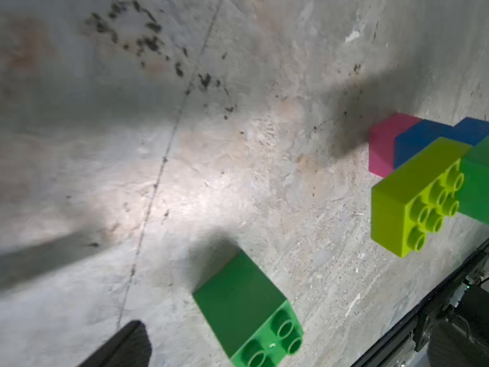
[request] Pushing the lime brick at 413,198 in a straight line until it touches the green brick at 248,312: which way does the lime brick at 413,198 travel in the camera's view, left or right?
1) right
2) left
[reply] 2) left
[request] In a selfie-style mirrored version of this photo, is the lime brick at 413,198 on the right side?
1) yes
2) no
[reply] 2) no
